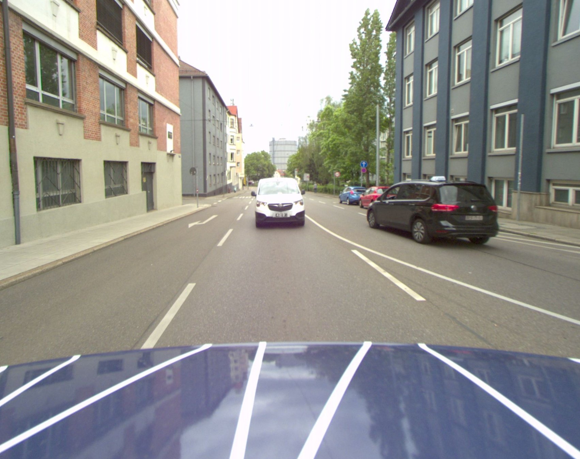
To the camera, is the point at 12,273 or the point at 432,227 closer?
the point at 12,273

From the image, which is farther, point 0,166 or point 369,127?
point 369,127

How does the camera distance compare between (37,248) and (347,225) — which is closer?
(37,248)

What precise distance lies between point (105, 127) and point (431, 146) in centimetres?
1917

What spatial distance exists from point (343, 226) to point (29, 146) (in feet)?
34.0

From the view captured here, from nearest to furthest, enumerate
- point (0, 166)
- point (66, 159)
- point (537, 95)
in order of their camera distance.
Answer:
point (0, 166) → point (66, 159) → point (537, 95)

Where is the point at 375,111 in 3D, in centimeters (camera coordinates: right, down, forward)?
(918, -1279, 3318)

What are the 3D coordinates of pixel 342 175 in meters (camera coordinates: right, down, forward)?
(6.86, -7.29, 41.91)

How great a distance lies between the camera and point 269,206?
11117 millimetres

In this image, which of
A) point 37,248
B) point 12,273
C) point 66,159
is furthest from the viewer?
point 66,159

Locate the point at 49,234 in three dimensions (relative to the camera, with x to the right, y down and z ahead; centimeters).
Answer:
(-727, 17, 884)

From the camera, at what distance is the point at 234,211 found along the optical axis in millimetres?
19556

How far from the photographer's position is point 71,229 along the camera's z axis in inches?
388

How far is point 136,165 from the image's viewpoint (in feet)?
48.9

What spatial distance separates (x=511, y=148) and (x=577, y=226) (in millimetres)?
4646

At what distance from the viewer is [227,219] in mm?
15157

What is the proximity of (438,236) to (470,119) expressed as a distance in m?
11.4

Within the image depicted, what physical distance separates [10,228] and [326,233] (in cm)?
875

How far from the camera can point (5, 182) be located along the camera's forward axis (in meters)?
7.08

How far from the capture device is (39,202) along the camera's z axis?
864cm

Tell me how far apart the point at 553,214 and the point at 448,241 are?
7578 millimetres

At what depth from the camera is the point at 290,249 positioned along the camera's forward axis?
8030 mm

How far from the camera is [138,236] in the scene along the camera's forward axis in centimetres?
1032
